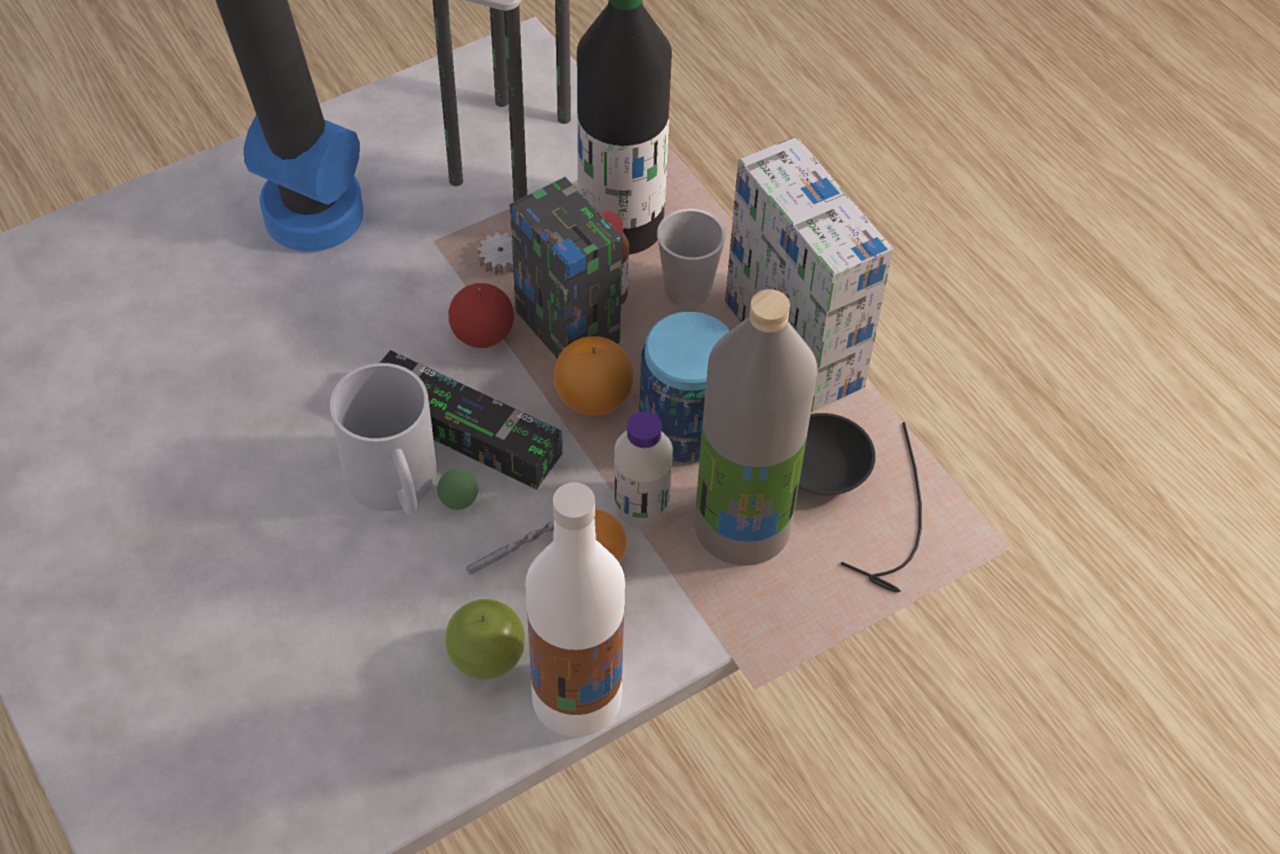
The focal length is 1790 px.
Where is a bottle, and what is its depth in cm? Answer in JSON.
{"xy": [575, 622], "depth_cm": 134.6}
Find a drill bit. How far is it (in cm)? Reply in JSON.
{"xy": [506, 549], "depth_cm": 159.6}
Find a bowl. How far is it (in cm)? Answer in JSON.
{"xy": [835, 455], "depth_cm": 166.8}
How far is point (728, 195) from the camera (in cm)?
276.0
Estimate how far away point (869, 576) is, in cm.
159.4
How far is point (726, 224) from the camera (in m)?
1.84
